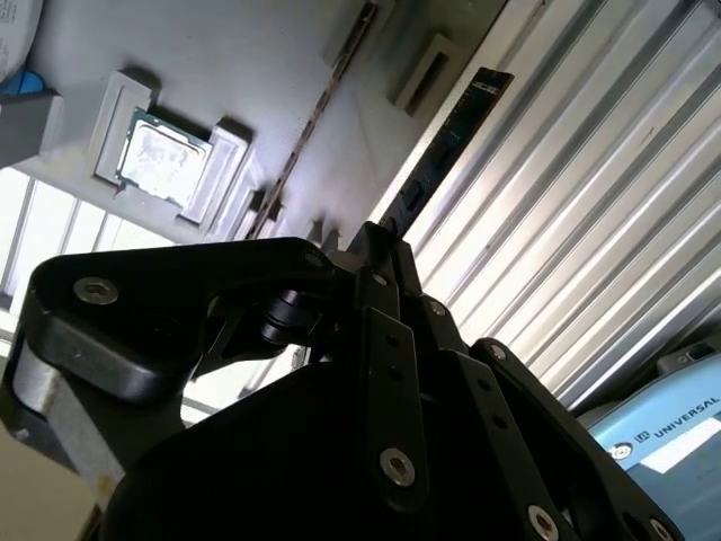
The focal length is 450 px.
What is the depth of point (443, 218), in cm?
25.1
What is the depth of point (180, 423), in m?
0.070
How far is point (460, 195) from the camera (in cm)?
24.6
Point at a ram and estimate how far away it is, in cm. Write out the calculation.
Location: (443, 147)
Edge pixels: (388, 229), (497, 72)
Apparent span = sqrt((497 - 388)**2 + (229 - 72)**2) = 191 px
True span ~ 6.0 cm
Distance = focal length * true span / apparent span = 450 * 6.0 / 191 = 14.1 cm
